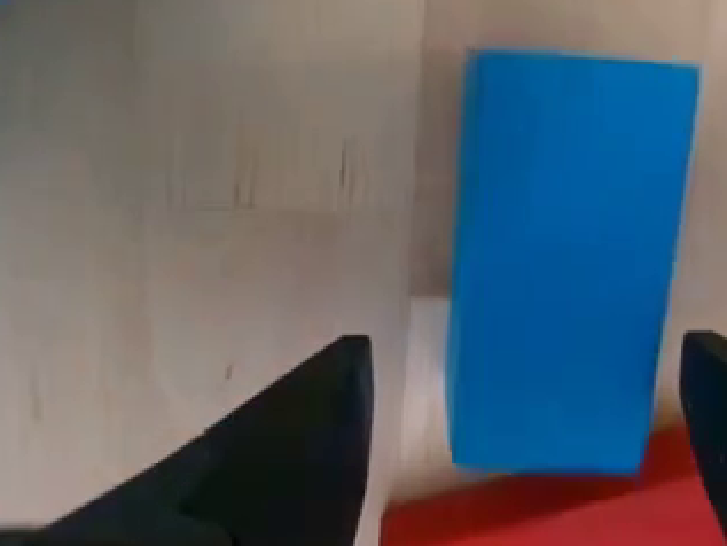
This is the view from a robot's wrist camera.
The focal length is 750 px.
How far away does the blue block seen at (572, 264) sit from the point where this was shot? About 3.9 inches.
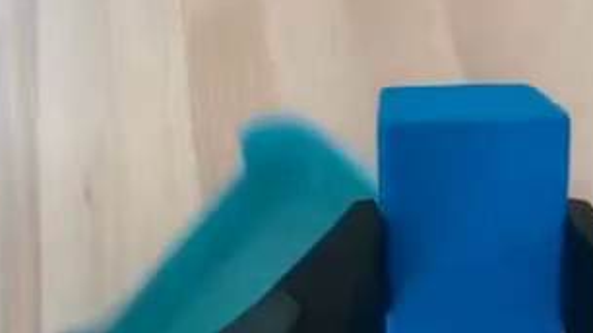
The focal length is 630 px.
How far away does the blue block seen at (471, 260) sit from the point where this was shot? About 3.8 inches.
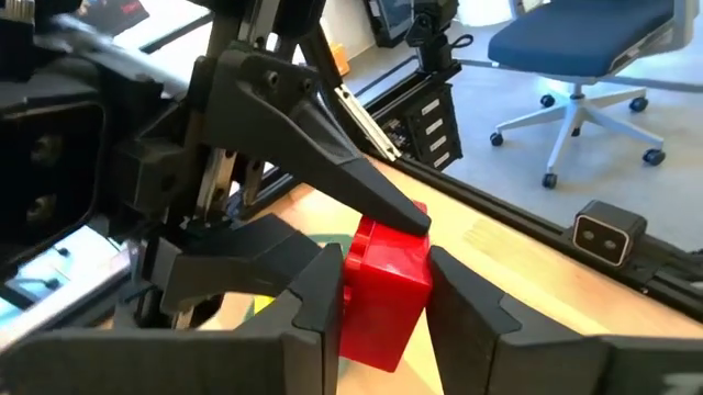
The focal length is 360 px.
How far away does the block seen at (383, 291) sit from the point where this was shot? About 3.7 inches.
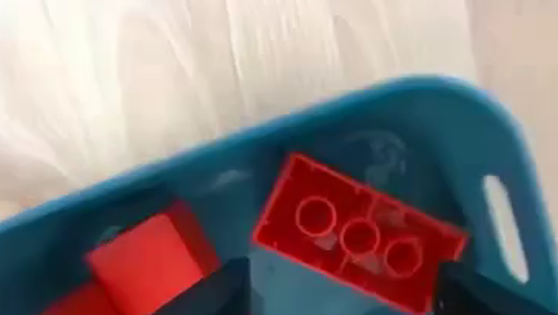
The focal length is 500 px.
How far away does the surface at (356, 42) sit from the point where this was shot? About 8.7 inches.
